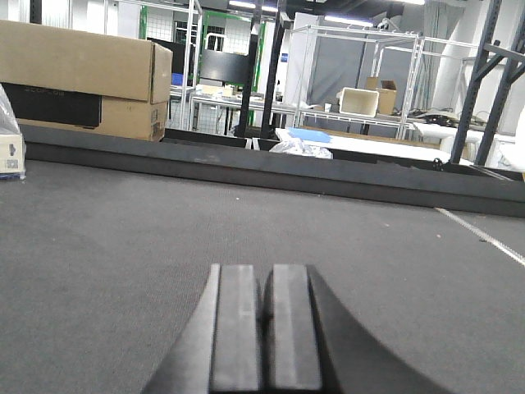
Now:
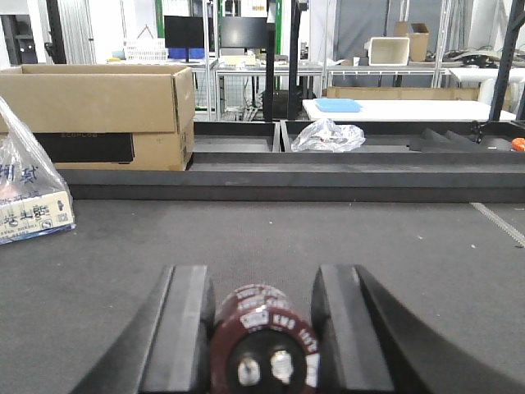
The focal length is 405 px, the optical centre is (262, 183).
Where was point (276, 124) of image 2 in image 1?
[248, 140]
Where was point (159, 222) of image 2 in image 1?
[118, 186]
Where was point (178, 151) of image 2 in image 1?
[148, 123]
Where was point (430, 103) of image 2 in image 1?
[395, 145]
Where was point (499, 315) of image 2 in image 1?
[466, 286]
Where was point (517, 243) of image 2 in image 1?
[480, 238]
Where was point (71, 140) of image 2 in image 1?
[35, 96]
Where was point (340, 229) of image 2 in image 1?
[307, 211]
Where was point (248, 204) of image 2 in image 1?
[214, 184]
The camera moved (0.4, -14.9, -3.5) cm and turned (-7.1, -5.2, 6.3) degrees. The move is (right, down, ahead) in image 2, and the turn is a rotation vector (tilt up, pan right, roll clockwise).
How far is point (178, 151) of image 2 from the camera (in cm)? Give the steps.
In image 1: (148, 123)
Lens distortion: small
Corrected for the turn = (148, 123) rotated by (7.1, 5.2, -6.3) degrees = (176, 84)
Parallax in y = 84 - 151 = -67 px
Pixels from centre = 84 - 183 = -99 px
Depth = (focal length × move down - pixels from centre × move ahead) / parallax = (405 × (-14.9) - (-99) × (-3.5)) / (-67) = (-6034.5 - 346.5) / (-67) = -6381 / (-67) = 95.2 cm
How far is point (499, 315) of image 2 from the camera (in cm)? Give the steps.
In image 1: (466, 286)
Lens distortion: small
Corrected for the turn = (466, 286) rotated by (7.1, 5.2, -6.3) degrees = (517, 212)
Parallax in y = 212 - 315 = -103 px
Pixels from centre = 212 - 183 = 29 px
Depth = (focal length × move down - pixels from centre × move ahead) / parallax = (405 × (-14.9) - 29 × (-3.5)) / (-103) = (-6034.5 - (-101.5)) / (-103) = -5933 / (-103) = 57.6 cm
